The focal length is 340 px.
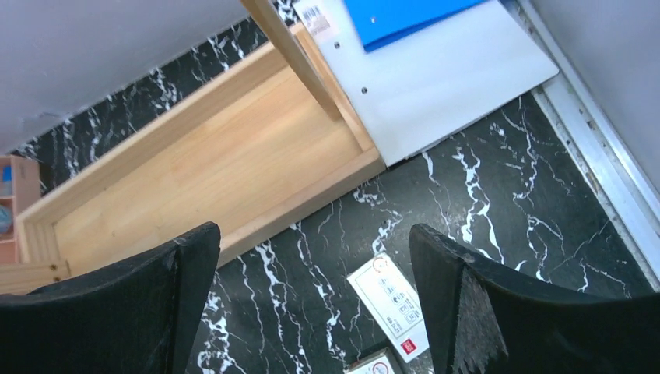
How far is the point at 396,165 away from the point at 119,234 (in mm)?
452

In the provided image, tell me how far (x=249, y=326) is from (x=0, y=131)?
0.62m

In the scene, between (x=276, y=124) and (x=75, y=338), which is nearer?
(x=75, y=338)

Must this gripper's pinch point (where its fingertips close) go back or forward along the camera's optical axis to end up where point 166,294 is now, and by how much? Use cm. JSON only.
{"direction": "back", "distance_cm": 5.0}

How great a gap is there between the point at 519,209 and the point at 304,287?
0.913 feet

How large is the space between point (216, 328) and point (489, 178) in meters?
0.41

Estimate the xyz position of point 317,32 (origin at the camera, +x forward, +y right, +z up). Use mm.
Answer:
(496, -20, 233)

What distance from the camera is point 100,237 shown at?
55.2cm

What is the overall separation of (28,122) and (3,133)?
53mm

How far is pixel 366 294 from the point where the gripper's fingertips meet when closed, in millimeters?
261

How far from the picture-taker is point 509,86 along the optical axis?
0.41 metres

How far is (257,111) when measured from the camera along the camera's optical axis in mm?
514

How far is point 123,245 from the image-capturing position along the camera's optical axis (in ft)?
1.76

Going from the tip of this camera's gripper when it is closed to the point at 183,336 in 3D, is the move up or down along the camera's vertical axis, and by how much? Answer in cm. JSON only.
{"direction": "down", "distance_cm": 3.1}

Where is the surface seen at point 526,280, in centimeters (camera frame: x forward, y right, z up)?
(8.0, 4.7, -2.1)

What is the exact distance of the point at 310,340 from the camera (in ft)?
1.40

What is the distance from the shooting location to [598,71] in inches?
15.12

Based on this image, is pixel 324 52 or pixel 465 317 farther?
pixel 324 52

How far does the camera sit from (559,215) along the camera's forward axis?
0.38 metres

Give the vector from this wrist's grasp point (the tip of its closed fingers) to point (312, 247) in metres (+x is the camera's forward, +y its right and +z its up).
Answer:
(0.301, -0.016, -0.058)

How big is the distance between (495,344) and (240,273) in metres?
0.44

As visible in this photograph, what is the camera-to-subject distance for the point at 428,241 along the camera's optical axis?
12.0 centimetres

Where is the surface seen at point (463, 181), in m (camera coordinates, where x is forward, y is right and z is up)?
(0.412, 0.163, 0.010)

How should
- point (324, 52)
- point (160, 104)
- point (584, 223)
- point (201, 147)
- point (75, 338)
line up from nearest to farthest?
point (75, 338) → point (584, 223) → point (324, 52) → point (201, 147) → point (160, 104)

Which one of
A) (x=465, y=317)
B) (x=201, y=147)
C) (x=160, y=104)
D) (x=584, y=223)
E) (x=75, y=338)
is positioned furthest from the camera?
(x=160, y=104)

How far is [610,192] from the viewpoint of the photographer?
14.41 inches

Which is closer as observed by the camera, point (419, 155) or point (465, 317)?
point (465, 317)
